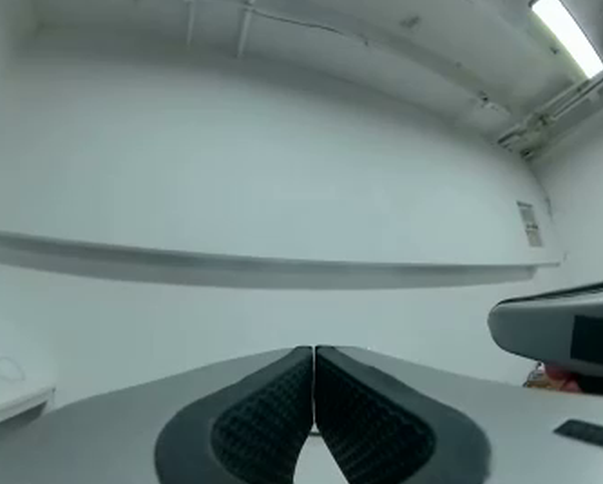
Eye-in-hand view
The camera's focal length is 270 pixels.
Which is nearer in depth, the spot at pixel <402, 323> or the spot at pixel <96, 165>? the spot at pixel <96, 165>
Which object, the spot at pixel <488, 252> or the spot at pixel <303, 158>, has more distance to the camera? the spot at pixel <488, 252>
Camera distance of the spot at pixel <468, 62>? around 2.03 m
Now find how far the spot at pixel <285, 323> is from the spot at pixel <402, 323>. around 0.84 m
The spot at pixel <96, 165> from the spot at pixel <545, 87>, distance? around 4.19 m
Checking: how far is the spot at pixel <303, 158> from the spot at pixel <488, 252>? around 1.81 m
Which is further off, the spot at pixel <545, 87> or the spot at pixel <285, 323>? the spot at pixel <545, 87>
